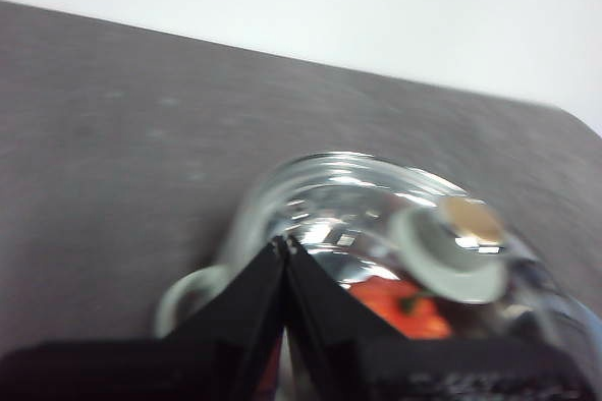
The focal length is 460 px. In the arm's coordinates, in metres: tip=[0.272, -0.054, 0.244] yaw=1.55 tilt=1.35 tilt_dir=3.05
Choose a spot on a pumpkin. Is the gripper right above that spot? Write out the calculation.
Pumpkin: pixel (399, 305)
Spot straight below the gripper: below the image
Offset right in the image ≈ 0.124 m
Offset up in the image ≈ 0.109 m
Image right, in the arm's axes = (cos(yaw), sin(yaw)) = (cos(1.55), sin(1.55)) = (0.021, 1.000)
Image up, in the arm's axes = (-sin(yaw), cos(yaw)) = (-1.000, 0.021)
Move = offset right · image right + offset up · image up = 0.124 · (0.021, 1.000) + 0.109 · (-1.000, 0.021) = (-0.106, 0.126) m
New position = tip + move = (0.272, -0.054) + (-0.106, 0.126) = (0.166, 0.072) m
Distance to move = √((-0.106)² + 0.126²) = 0.165 m
Lined up (within 0.02 m)? 0.165 ≥ 0.02, so no
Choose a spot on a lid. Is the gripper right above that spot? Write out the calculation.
Lid: pixel (434, 253)
Spot straight below the gripper: below the image
Offset right in the image ≈ 0.105 m
Offset up in the image ≈ 0.085 m
Image right, in the arm's axes = (cos(yaw), sin(yaw)) = (cos(1.55), sin(1.55)) = (0.021, 1.000)
Image up, in the arm's axes = (-sin(yaw), cos(yaw)) = (-1.000, 0.021)
Move = offset right · image right + offset up · image up = 0.105 · (0.021, 1.000) + 0.085 · (-1.000, 0.021) = (-0.083, 0.107) m
New position = tip + move = (0.272, -0.054) + (-0.083, 0.107) = (0.189, 0.053) m
Distance to move = √((-0.083)² + 0.107²) = 0.135 m
Lined up (within 0.02 m)? 0.135 ≥ 0.02, so no
